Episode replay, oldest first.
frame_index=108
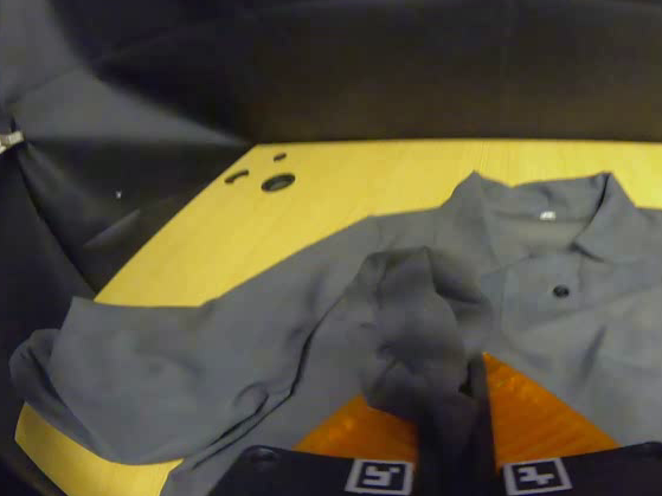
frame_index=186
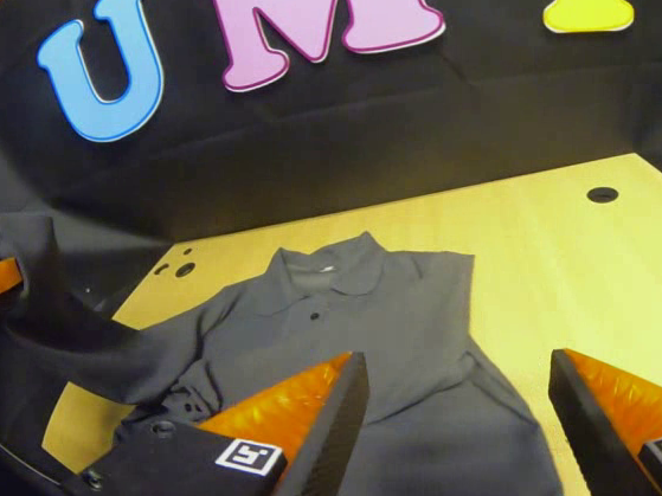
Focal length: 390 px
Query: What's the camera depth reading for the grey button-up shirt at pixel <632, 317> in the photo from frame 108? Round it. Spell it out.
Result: Twenty-two centimetres
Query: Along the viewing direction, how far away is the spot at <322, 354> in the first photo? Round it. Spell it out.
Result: Twenty-eight centimetres
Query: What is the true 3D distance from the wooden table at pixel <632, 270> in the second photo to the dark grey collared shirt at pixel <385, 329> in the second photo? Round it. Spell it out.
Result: Thirty centimetres
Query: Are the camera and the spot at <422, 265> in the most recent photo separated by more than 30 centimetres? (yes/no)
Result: Yes
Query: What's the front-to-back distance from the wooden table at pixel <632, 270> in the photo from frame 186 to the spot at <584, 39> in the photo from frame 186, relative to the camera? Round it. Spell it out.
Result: Six centimetres
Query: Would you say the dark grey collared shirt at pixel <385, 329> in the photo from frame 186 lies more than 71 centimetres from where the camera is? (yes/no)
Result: No
